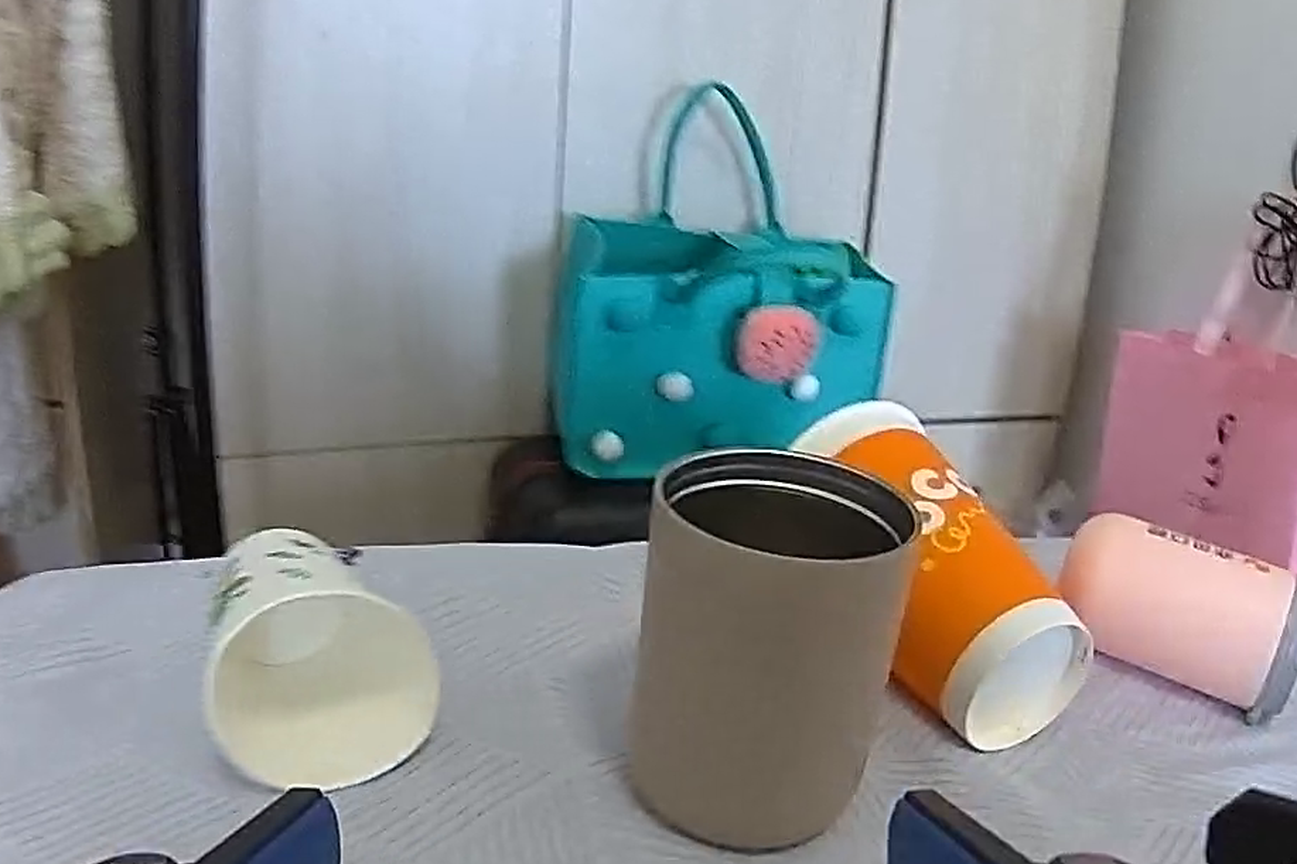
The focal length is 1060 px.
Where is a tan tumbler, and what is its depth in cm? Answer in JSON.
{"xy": [774, 716], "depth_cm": 28.4}
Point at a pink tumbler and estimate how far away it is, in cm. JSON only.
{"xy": [1183, 608], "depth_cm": 38.8}
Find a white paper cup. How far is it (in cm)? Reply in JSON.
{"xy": [318, 672], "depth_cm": 31.9}
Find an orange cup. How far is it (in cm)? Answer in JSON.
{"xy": [995, 652], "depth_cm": 33.8}
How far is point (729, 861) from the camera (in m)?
0.31
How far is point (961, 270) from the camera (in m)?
1.18
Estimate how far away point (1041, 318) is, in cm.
124.9
